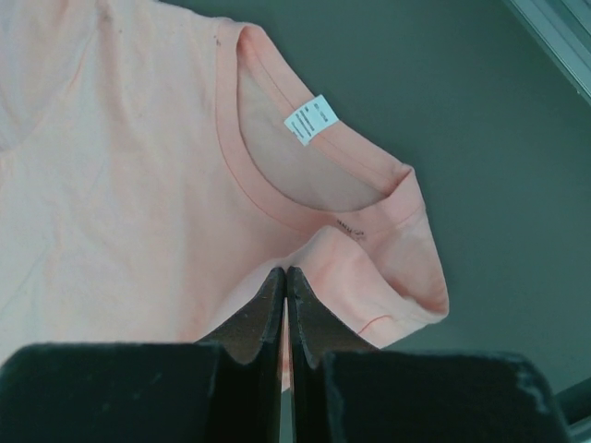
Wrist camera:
Operator: Give me the direct distance from pixel x=538, y=365 to the small white tag at x=309, y=120. Answer in a sentence.
Robot: It comes to 9.8 inches.
Operator: Estimate how far from the lens the small white tag at x=309, y=120 is. Answer in a sentence.
Robot: The small white tag at x=309, y=120 sits about 10.5 inches away.
Operator: Measured from the camera, is pixel x=201, y=373 farther than pixel x=355, y=60? Yes or no?
Robot: no
Operator: Find the distance between the collar at x=297, y=216 and pixel x=535, y=93. Answer in a sentence.
Robot: I'd say 7.2 inches.
Operator: quick check: pixel x=37, y=387 or pixel x=326, y=205 closer to cam? Answer in a sentence.
Robot: The nearer one is pixel x=37, y=387.
Operator: how far away is pixel x=37, y=387 from pixel x=355, y=60
Tell me briefly.
Robot: Around 10.8 inches.
Operator: What's the as-the-crow-flies distance from pixel x=201, y=373 to pixel x=326, y=205? Tell me briefly.
Robot: About 9.7 inches, straight-line.
Operator: Camera-to-collar at x=297, y=216 range? Tell me briefly.
Robot: Roughly 11.1 inches.
